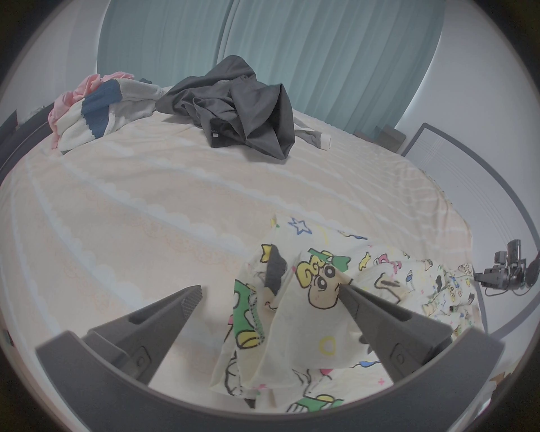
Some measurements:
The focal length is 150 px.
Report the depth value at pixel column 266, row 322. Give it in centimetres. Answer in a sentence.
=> I'd say 9.0 cm.
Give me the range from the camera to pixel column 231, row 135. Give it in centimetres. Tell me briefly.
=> Approximately 24.6 cm.
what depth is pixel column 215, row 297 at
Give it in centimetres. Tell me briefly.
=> Looks like 9.8 cm.
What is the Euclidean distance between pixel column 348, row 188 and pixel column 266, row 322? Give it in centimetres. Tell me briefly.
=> Around 28.4 cm.
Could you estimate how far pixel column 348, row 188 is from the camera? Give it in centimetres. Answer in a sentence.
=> That's 27.7 cm.
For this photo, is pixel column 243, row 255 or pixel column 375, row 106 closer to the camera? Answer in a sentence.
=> Pixel column 243, row 255 is closer.
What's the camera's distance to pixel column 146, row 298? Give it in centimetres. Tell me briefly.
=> 7.9 cm or so.
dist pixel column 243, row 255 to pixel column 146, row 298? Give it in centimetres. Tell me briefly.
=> About 8.8 cm apart.
